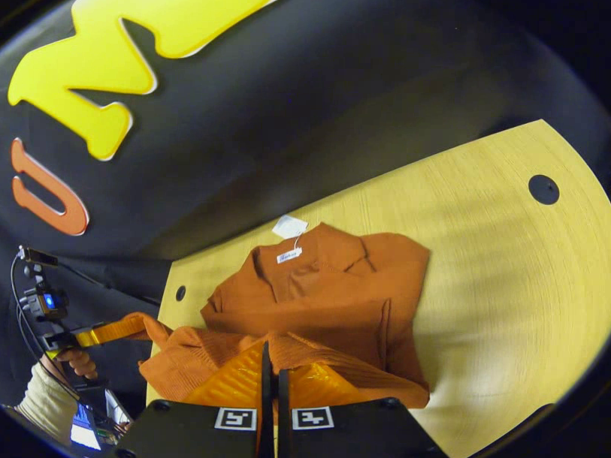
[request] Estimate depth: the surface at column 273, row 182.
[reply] 37.9 centimetres
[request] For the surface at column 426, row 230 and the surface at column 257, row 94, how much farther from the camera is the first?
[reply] 11.2 centimetres
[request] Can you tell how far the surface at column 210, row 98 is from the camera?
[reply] 20.9 centimetres
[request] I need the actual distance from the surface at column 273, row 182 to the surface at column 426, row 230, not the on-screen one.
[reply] 25.2 centimetres
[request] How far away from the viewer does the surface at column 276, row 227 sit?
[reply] 52.3 centimetres
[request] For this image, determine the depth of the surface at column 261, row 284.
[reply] 44.1 centimetres
